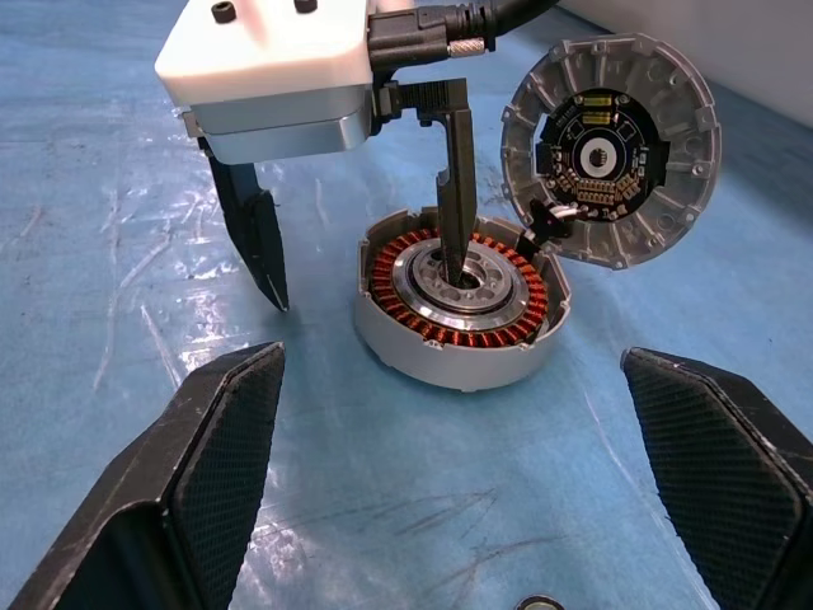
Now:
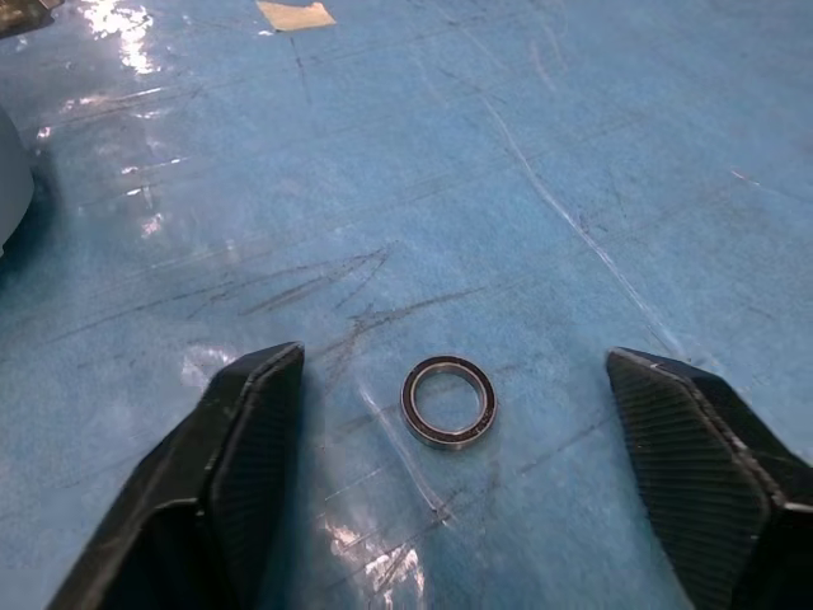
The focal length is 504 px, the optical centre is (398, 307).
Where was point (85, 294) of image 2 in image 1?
[286, 497]
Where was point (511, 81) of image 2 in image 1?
[589, 346]
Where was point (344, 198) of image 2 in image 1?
[466, 440]
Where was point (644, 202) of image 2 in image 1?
hidden
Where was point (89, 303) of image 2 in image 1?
[289, 506]
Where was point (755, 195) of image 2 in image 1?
hidden
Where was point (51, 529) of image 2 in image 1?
out of view
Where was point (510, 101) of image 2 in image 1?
[587, 364]
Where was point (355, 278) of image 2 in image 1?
[474, 513]
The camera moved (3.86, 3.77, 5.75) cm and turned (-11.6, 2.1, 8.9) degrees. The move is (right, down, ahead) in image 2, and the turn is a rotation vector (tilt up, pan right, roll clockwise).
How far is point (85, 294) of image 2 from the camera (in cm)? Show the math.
In image 1: (286, 497)
Lens distortion: small
With the camera's turn undone = (286, 497) rotated by (11.6, -2.1, -8.9) degrees = (295, 404)
Disparity in x = 295 - 85 = 210 px
Pixels from centre = 295 - 398 = -103 px
Depth = (focal length × move right - pixels from centre × move ahead) / disparity = (504 × 3.86 - (-103) × 5.75) / 210 = (1945.44 - (-592.25)) / 210 = 2537.69 / 210 = 12.1 cm
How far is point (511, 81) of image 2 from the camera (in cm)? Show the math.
In image 1: (589, 346)
Lens distortion: small
With the camera's turn undone = (589, 346) rotated by (11.6, -2.1, -8.9) degrees = (566, 215)
Disparity in y = 215 - 81 = 134 px
Pixels from centre = 215 - 307 = -92 px
Depth = (focal length × move down - pixels from centre × move ahead) / disparity = (504 × 3.77 - (-92) × 5.75) / 134 = (1900.08 - (-529)) / 134 = 2429.08 / 134 = 18.1 cm
